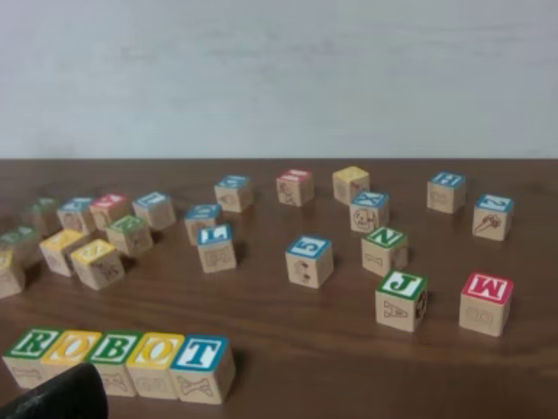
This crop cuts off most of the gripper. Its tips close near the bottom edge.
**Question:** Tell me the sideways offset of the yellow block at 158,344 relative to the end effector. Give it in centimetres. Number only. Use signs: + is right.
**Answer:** -11.7

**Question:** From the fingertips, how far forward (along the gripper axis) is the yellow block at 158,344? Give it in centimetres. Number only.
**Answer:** 17.8

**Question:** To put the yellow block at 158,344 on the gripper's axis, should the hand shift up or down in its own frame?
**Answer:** down

